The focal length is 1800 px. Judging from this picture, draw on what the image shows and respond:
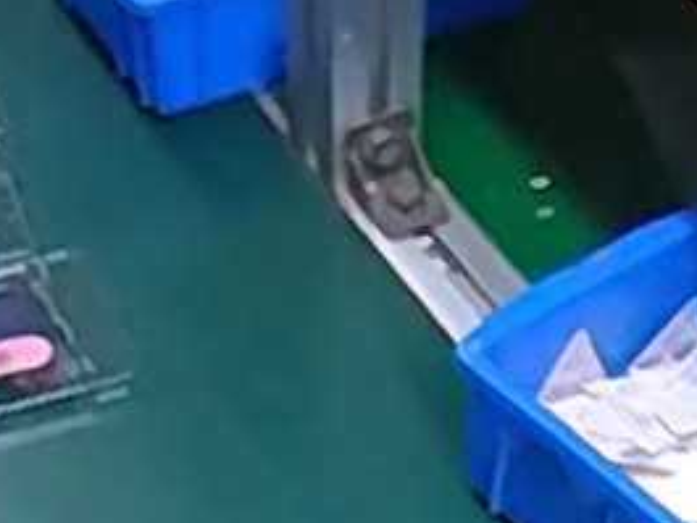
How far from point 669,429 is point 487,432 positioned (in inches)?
2.91

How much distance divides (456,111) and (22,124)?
0.186m

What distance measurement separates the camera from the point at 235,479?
0.620 meters

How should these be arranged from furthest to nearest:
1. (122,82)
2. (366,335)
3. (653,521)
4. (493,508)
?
(122,82)
(366,335)
(493,508)
(653,521)

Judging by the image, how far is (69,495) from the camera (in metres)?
0.621

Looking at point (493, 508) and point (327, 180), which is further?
point (327, 180)

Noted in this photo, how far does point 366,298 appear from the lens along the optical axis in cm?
70.0

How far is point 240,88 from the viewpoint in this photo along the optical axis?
76.2 centimetres

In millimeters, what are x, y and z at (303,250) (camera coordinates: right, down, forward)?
(-17, -4, 712)

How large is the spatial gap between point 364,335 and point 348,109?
8.7 cm

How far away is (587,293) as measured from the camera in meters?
0.604

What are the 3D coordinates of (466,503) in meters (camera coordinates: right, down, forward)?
(0.040, 0.082, 0.602)

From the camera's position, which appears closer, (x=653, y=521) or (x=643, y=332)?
(x=653, y=521)

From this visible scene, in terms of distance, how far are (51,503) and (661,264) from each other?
0.224m

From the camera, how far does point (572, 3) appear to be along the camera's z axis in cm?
76.3

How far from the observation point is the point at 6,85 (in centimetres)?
77.6

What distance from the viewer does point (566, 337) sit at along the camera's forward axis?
599mm

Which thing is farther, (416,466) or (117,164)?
(117,164)

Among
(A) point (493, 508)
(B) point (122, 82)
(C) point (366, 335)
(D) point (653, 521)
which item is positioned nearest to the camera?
(D) point (653, 521)

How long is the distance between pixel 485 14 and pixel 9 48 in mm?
205

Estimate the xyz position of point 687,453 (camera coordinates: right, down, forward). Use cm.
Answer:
(11.4, 6.5, 59.8)

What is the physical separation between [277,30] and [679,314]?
20.7 cm

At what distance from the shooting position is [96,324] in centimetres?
66.3
